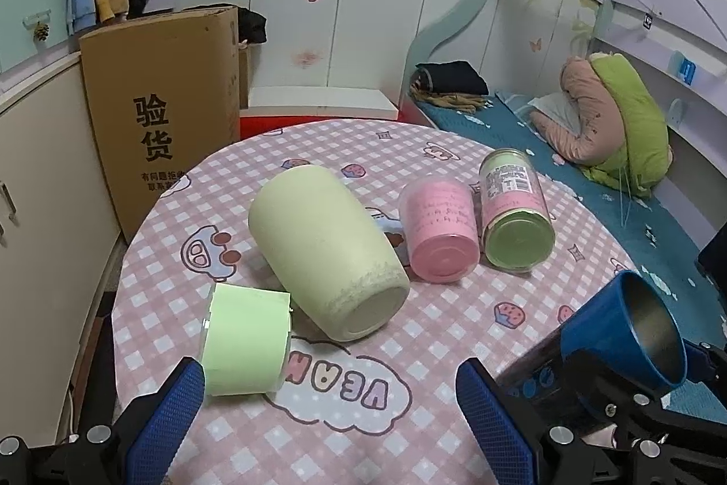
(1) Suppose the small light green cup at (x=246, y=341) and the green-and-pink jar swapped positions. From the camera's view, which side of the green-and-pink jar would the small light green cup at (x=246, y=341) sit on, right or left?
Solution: right
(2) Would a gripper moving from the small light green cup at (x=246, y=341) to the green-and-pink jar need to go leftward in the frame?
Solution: no
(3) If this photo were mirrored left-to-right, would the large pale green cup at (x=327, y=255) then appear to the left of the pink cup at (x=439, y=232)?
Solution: no
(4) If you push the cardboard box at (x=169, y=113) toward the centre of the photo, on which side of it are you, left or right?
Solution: left
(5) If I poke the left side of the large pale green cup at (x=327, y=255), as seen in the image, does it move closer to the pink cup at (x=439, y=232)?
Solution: yes
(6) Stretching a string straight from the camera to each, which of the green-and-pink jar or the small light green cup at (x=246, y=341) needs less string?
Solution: the small light green cup
